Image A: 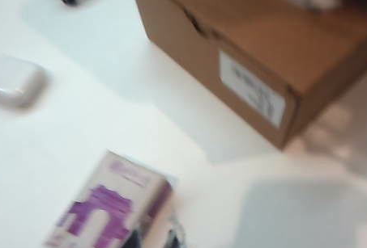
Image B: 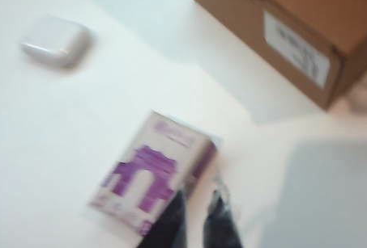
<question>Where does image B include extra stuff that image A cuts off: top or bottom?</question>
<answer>bottom</answer>
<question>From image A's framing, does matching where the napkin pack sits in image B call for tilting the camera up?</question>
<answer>no</answer>
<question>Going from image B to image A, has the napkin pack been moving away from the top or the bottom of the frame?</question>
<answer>the top</answer>
